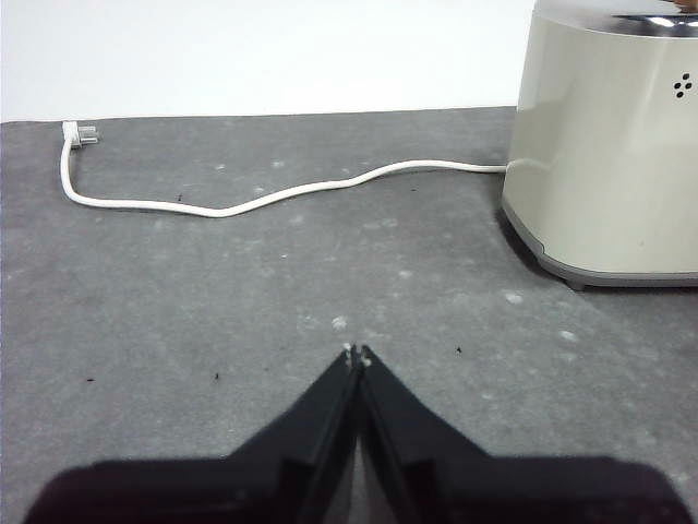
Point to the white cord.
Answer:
(263, 201)

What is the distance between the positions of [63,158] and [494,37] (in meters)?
0.59

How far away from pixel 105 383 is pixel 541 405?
24.2 centimetres

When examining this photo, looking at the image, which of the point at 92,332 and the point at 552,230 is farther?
the point at 552,230

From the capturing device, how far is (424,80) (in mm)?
739

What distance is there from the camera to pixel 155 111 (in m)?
0.71

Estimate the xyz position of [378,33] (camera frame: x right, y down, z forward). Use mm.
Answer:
(30, -321, 696)

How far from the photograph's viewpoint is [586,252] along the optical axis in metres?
0.33

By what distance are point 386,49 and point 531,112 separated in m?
0.41

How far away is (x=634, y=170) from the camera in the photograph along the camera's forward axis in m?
0.29

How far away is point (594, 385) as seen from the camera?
27.8 cm

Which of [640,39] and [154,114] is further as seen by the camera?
[154,114]

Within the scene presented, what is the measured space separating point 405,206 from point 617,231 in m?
0.20

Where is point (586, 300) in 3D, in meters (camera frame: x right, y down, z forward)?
(0.158, 0.026, 0.343)

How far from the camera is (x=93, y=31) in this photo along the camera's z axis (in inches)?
25.50

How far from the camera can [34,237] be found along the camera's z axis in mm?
422

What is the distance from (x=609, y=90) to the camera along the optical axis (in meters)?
0.28

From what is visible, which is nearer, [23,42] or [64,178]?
[64,178]
